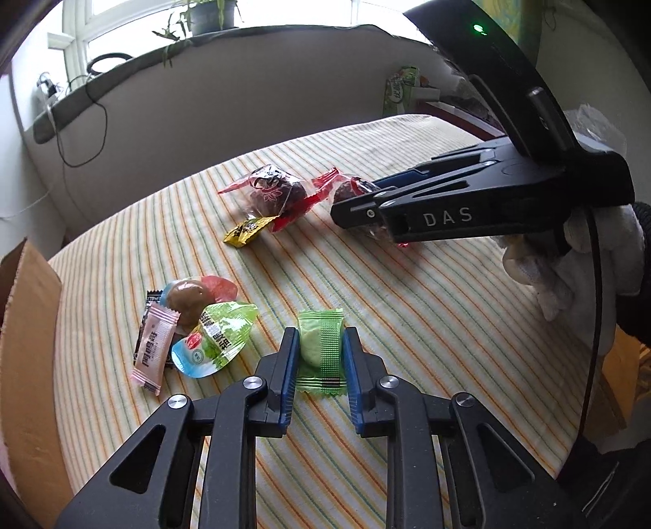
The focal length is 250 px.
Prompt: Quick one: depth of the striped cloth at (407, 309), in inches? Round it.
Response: 5 inches.

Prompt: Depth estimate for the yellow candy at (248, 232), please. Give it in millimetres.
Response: 157 millimetres.

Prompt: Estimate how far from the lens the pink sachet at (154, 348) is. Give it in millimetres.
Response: 109 millimetres.

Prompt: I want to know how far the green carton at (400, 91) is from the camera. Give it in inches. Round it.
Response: 26 inches.

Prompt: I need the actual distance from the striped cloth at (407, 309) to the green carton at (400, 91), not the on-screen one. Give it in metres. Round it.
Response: 0.86 metres.

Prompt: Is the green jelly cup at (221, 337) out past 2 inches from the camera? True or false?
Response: True.

